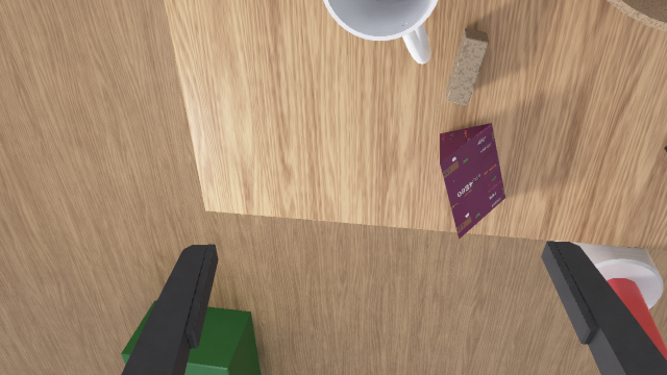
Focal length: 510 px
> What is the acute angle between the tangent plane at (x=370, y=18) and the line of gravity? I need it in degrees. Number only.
0
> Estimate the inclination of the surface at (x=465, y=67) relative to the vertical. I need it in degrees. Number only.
90
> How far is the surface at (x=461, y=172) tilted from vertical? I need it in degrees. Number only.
41
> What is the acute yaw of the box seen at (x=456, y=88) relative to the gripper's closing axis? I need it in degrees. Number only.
81
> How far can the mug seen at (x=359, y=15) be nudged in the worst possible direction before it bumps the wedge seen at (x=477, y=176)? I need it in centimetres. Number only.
9.5
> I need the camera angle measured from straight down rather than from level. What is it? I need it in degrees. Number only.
35
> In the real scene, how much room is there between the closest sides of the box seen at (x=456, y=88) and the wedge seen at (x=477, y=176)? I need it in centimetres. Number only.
3.5
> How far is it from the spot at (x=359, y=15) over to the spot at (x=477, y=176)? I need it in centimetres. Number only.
19.9
